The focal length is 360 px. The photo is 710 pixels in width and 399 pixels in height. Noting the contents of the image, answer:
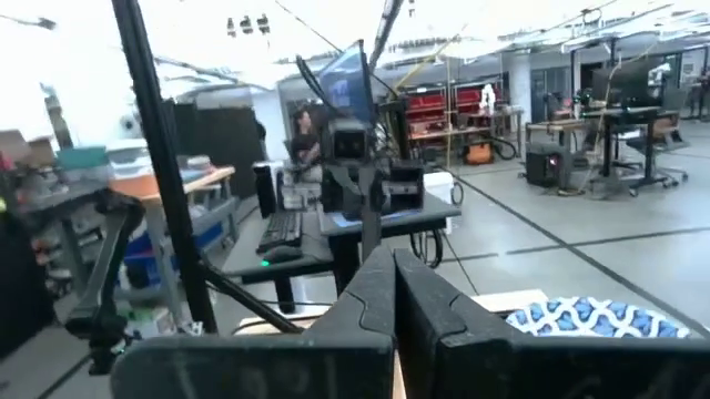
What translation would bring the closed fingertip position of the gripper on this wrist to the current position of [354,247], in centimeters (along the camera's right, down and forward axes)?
(-2.9, 13.5, 110.2)

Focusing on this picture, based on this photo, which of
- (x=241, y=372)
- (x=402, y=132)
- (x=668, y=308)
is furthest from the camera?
(x=668, y=308)

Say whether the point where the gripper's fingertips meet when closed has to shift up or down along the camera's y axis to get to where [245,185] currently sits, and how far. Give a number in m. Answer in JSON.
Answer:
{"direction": "up", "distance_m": 0.199}

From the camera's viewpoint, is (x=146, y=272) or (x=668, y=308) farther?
(x=146, y=272)

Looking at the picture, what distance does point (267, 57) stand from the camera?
437.1cm

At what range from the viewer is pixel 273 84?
4.481m

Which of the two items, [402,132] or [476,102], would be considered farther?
[476,102]

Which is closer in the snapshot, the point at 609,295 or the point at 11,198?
the point at 609,295

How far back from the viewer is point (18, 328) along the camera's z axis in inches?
106.18

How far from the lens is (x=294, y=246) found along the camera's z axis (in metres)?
1.291

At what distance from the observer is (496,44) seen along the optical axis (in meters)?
4.753

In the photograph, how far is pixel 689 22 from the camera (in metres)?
4.453

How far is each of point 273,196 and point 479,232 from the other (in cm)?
211.0

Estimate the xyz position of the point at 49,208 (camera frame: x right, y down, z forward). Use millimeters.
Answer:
(-2226, 51, 2557)

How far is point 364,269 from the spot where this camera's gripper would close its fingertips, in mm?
23

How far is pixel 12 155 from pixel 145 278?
1859mm

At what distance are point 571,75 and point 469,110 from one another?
1.378 metres

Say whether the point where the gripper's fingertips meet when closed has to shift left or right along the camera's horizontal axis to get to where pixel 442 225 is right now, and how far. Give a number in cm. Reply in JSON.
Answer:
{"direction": "right", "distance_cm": 27.6}

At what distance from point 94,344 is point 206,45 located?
4.219 meters

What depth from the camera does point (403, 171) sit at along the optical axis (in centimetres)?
45.6

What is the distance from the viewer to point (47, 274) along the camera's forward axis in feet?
10.004

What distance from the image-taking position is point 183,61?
13.828 feet

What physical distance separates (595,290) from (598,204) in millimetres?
1778

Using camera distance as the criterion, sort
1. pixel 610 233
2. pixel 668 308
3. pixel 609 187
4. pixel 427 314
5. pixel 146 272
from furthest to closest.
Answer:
pixel 609 187
pixel 610 233
pixel 146 272
pixel 668 308
pixel 427 314

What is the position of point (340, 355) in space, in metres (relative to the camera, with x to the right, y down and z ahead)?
(-0.002, 0.015, 0.035)

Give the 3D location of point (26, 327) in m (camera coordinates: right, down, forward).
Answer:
(-2.583, 0.973, 2.765)

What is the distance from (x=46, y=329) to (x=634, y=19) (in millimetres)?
7088
